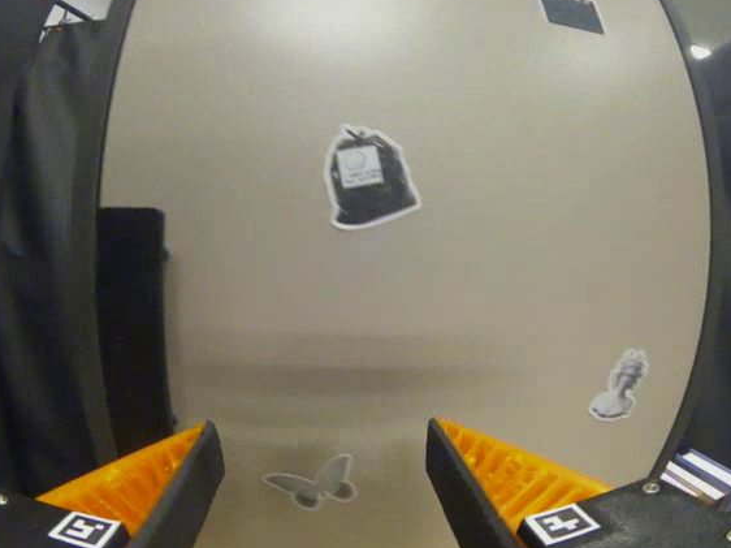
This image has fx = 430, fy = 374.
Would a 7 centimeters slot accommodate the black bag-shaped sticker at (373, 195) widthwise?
yes
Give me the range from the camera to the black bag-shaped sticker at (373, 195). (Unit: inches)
Close to 7.5 inches.
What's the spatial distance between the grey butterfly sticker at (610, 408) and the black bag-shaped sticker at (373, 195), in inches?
7.8 inches
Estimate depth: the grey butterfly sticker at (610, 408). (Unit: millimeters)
194 millimeters.
